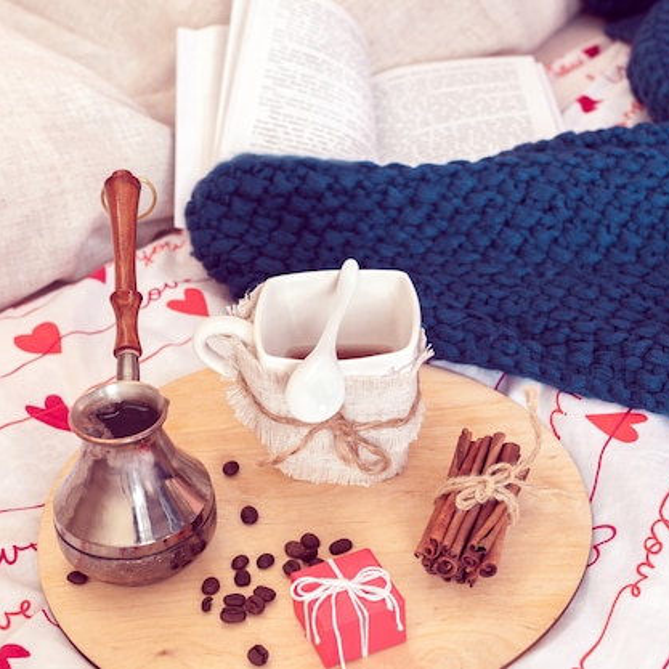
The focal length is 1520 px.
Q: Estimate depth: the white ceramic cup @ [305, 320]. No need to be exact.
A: 0.82 meters
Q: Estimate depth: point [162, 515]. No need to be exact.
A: 0.74 meters
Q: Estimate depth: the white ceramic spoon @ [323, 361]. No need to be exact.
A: 0.75 meters
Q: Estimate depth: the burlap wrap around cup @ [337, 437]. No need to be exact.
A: 0.79 meters
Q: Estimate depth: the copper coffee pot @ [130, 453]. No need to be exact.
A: 0.73 meters
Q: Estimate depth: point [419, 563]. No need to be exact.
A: 0.78 meters
